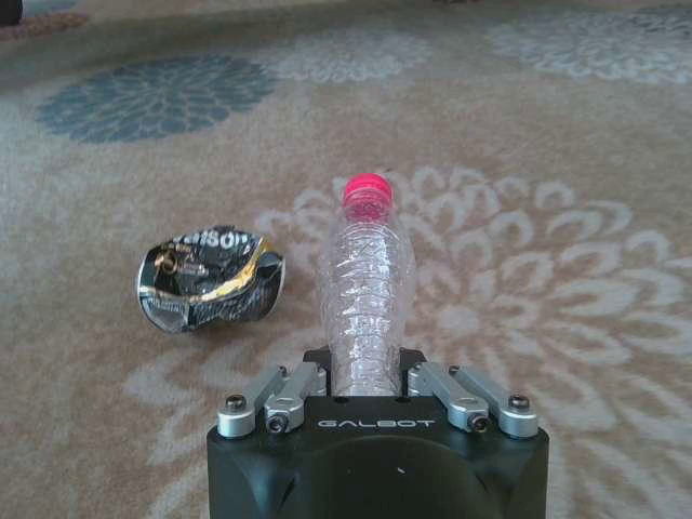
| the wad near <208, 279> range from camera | 298 millimetres |
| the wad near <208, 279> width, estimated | 99 millimetres |
